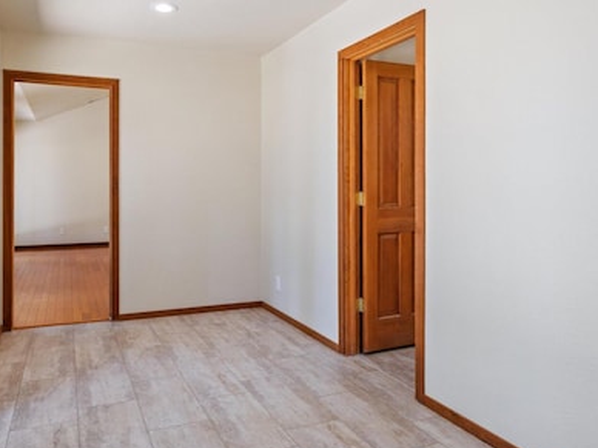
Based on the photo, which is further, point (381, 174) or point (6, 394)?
point (381, 174)

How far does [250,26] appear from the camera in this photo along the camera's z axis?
364 centimetres

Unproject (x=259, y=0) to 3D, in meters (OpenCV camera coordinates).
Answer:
(-0.27, -1.50, 3.12)

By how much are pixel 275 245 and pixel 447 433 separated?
2.30 m

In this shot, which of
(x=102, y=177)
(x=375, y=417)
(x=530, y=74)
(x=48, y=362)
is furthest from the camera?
(x=102, y=177)

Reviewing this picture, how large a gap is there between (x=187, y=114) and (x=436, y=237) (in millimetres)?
2609

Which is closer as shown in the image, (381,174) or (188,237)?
(381,174)

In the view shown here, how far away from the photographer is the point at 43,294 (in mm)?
4934

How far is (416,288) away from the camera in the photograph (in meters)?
2.74

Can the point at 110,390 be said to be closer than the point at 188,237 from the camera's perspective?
Yes

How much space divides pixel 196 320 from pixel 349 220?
1.68m

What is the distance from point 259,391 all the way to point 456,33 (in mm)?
2161

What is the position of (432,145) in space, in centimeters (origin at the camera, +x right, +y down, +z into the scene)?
(69, -42, 258)

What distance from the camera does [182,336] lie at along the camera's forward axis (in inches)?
144

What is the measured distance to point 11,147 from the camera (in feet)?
11.8

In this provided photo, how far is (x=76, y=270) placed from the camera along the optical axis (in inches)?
257

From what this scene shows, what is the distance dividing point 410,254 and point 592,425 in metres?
1.86

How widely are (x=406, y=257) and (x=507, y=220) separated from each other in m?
1.47

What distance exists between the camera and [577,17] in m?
1.87

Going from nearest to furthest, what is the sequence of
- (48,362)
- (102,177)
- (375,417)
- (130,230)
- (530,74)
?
(530,74) < (375,417) < (48,362) < (130,230) < (102,177)

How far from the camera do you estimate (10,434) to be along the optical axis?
6.94 feet

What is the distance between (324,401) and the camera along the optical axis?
265cm

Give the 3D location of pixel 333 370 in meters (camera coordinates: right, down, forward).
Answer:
(0.20, 0.93, 3.11)
